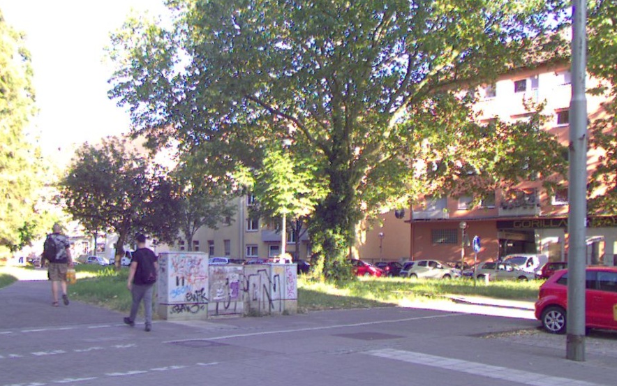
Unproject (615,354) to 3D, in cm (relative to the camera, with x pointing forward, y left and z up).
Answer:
(1153, -473, -246)

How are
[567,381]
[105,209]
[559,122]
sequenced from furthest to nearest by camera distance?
[559,122]
[105,209]
[567,381]

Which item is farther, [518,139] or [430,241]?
[430,241]

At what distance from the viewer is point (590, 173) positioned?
1157 centimetres

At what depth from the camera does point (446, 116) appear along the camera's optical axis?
3842 centimetres

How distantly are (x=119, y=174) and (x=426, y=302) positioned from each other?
27703 mm

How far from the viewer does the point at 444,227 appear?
61672mm

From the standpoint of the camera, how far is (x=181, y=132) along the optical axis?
40273 mm

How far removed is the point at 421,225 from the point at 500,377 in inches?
2102

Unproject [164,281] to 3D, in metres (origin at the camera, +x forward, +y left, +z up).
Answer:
(14.54, 3.10, -1.82)

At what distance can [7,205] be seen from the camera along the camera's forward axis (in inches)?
1428

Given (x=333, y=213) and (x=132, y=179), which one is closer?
(x=333, y=213)

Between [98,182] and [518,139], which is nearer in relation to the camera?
[518,139]

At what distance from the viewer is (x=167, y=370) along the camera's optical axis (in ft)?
26.8

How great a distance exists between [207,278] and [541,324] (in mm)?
7559

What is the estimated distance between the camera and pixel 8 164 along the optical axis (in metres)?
34.7

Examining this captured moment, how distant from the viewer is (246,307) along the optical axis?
1621 centimetres

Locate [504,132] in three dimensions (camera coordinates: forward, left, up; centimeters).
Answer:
(4146, -1077, 312)

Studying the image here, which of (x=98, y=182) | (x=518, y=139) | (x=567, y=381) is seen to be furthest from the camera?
(x=98, y=182)

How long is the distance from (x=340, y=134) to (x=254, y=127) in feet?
49.8

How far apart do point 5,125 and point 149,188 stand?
11505 millimetres

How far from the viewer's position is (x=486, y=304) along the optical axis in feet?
70.4

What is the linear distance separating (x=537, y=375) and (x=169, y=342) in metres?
5.29
